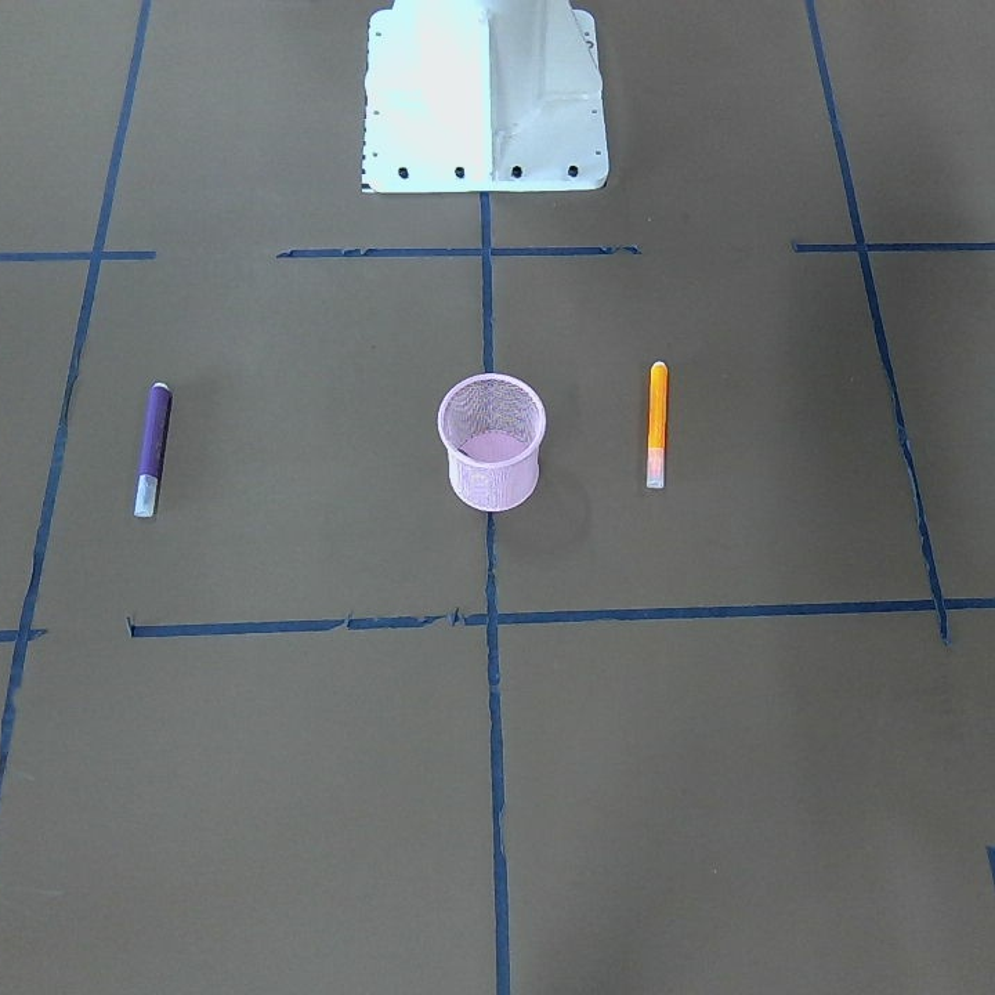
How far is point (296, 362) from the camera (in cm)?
92.8
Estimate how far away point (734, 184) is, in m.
1.052
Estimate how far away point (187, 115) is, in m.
1.058
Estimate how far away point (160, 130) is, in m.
1.041
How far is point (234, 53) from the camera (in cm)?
109.2
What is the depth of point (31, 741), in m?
0.777
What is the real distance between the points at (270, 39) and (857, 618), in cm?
91.5
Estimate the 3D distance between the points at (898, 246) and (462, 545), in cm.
57.1
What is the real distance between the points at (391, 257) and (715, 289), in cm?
33.6
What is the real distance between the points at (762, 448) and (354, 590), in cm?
40.4
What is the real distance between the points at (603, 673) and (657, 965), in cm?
22.8
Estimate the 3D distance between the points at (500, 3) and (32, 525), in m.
0.647
